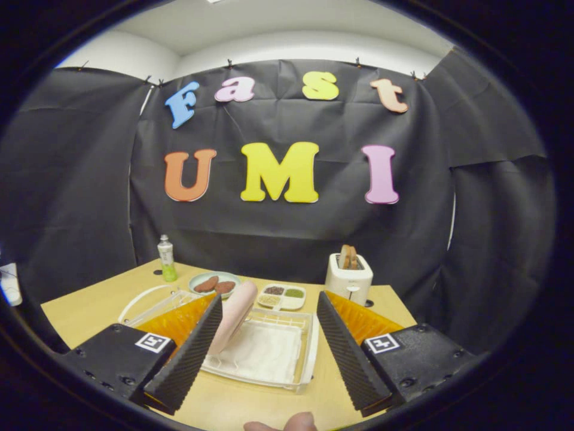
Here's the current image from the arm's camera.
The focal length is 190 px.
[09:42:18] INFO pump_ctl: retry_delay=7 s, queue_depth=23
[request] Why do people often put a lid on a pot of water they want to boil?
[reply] A lid traps heat, so the water boils sooner.
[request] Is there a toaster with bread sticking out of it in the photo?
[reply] Yes, a white toaster has bread sticking out of its top.
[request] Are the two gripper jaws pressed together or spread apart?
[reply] Spread apart
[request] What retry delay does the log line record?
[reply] The log line records a retry delay of 7 s.
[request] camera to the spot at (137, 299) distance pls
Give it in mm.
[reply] The spot at (137, 299) sits about 422 mm away.
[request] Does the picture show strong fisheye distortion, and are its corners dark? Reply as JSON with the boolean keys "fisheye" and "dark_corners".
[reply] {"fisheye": true, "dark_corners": true}
